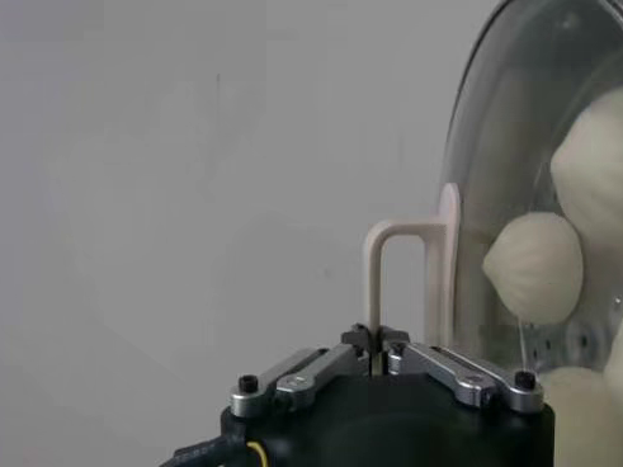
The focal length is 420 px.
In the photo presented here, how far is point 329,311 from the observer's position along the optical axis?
536 mm

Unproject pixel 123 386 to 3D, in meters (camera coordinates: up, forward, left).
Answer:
(-0.204, 0.577, 0.249)

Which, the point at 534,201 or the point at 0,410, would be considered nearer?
the point at 534,201

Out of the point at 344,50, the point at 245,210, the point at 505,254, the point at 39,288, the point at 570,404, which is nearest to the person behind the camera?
the point at 570,404

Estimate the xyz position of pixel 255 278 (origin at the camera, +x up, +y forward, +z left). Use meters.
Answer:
(-0.057, 0.534, 0.069)

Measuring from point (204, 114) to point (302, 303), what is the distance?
0.846 feet

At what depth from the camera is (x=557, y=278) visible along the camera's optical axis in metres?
0.246

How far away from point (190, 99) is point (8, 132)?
0.222 metres

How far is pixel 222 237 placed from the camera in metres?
0.528

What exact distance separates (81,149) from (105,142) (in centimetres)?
3.1

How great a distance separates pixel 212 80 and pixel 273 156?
0.111 metres

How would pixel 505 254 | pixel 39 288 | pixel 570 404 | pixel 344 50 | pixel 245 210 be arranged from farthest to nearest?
pixel 39 288, pixel 245 210, pixel 344 50, pixel 505 254, pixel 570 404

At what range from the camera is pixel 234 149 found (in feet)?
1.670

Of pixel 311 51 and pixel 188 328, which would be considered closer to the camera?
pixel 311 51

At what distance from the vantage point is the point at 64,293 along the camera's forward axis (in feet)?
1.835

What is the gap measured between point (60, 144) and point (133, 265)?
0.548 ft

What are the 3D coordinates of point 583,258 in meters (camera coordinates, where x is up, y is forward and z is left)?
(-0.015, 0.243, -0.169)

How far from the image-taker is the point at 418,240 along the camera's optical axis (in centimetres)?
51.0

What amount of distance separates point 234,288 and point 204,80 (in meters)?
0.252

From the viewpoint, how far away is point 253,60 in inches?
19.32

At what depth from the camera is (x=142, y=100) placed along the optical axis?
0.508 m

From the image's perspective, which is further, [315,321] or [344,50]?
[315,321]

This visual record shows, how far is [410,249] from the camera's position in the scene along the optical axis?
513 mm
